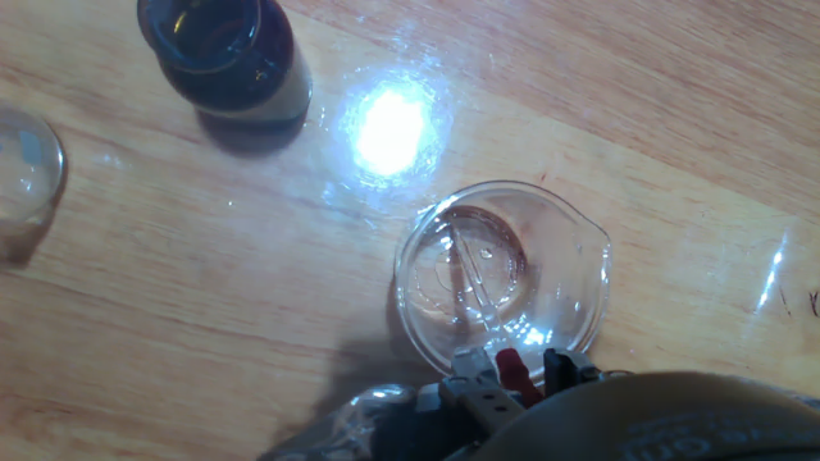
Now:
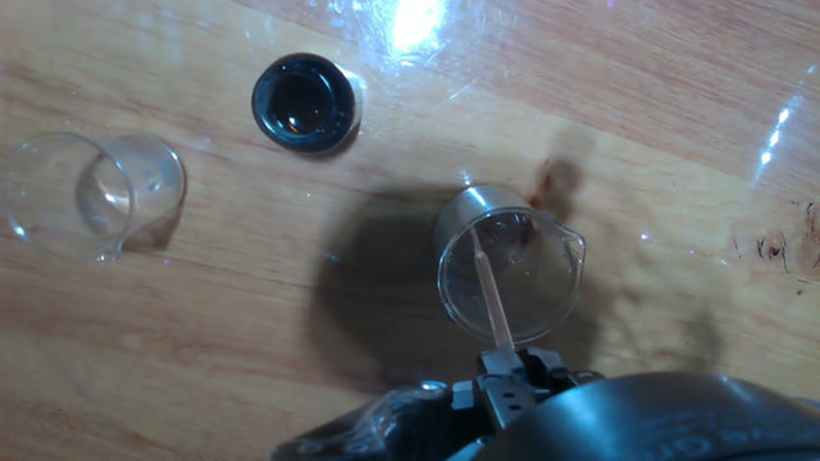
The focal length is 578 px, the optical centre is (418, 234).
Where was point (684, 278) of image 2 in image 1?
[722, 340]
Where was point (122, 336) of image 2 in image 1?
out of view
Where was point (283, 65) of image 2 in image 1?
out of view
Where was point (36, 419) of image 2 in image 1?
out of view
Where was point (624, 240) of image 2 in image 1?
[643, 284]
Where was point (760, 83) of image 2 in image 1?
[797, 97]
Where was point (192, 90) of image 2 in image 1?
[91, 57]
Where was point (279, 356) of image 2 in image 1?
[168, 432]
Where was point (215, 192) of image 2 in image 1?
[104, 192]
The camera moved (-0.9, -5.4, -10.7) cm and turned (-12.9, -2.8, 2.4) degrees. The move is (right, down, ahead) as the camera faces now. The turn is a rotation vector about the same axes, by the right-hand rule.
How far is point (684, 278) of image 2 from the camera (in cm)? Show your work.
Match in image 1: (722, 340)
Lens distortion: small
With the camera's turn undone = (722, 340) rotated by (12.9, 2.8, -2.4) degrees = (756, 196)
Shift in y = 196 - 278 = -82 px
Pixels from centre = 196 - 234 = -38 px
Depth = (focal length * move down - pixels from centre * move ahead) / shift = (578 * (-5.4) - (-38) * (-10.7)) / (-82) = (-3121.2 - 406.6) / (-82) = -3527.8 / (-82) = 43.0 cm
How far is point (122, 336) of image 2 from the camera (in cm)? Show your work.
Match in image 1: out of view, so can't triangulate
Depth by eye ≈ 42.8 cm
